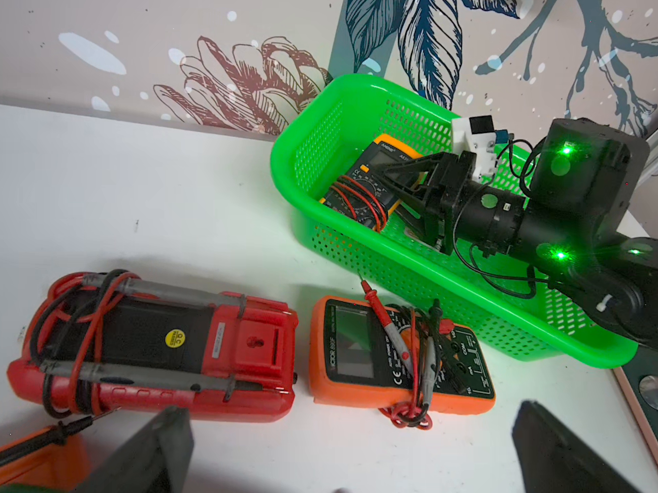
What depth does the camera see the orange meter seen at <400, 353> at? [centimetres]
Somewhere near 28.3cm.
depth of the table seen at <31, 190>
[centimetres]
Approximately 34.6cm.
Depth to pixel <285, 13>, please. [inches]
Maybe 16.1in.
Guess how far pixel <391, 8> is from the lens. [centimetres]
About 41.9cm.
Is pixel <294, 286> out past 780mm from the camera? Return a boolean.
False
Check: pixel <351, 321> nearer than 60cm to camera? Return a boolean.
True
